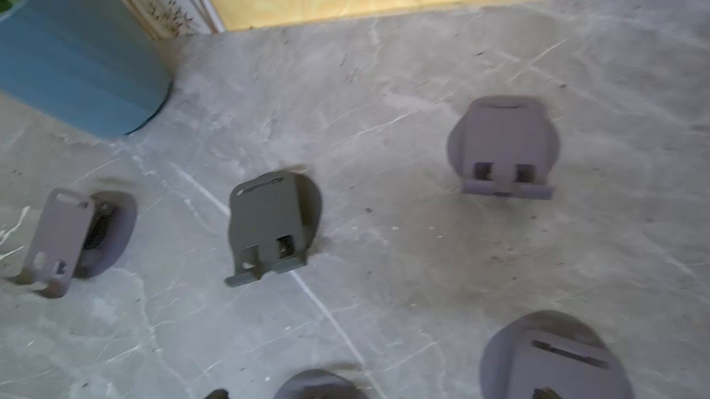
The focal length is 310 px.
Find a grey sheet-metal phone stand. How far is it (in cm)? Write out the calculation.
Position in the image: (503, 141)
Endpoints: (448, 141), (558, 150)
Apparent size = sqrt((558 - 448)^2 + (150 - 141)^2) = 110 px
Physical size: about 8.7 cm
Depth = focal length * physical size / apparent size = 310 * 8.7 / 110 = 24.5 cm
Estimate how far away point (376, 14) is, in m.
0.350
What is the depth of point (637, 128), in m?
0.243
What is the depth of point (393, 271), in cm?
23.4
